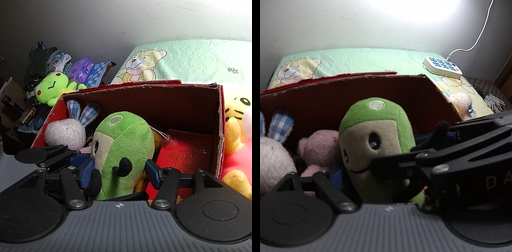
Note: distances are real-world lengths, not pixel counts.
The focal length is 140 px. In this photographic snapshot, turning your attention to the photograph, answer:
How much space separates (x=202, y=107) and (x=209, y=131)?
0.049 m

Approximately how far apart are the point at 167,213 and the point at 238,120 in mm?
175

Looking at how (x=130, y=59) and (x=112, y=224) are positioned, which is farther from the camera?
(x=130, y=59)

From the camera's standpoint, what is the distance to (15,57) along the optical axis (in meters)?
0.953

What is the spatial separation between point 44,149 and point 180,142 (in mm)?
198

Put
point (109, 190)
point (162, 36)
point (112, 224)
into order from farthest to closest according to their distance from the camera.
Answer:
point (162, 36), point (109, 190), point (112, 224)

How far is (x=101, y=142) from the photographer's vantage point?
0.136m

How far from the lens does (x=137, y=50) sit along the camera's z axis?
0.532 m

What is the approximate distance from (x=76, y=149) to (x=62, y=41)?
2.439ft

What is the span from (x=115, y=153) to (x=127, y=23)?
1.865 feet

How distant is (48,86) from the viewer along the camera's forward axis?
43.8 cm

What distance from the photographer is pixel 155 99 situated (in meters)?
0.199

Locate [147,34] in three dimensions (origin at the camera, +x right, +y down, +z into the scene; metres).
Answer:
(0.092, -0.373, 0.498)

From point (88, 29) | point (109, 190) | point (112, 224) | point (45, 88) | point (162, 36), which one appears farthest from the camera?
point (88, 29)

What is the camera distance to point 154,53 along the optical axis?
1.508 ft

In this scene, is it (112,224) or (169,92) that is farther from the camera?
(169,92)

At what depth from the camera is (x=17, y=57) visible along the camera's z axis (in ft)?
3.087

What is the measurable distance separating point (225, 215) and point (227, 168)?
0.138 meters

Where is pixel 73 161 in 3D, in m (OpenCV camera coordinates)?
(-0.069, 0.047, 0.179)

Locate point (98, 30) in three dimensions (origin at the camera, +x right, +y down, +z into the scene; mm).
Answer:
(-124, -440, 555)

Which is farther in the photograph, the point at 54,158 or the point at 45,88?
the point at 45,88

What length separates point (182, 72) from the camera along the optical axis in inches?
14.15

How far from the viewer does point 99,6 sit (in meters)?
0.436
